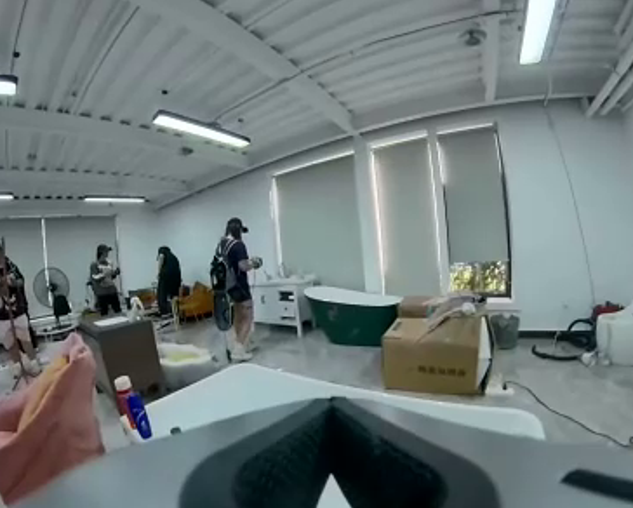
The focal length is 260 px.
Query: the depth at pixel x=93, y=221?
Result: Roughly 4.83 m
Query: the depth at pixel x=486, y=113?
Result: Roughly 2.71 m
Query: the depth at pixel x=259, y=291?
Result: Roughly 4.07 m
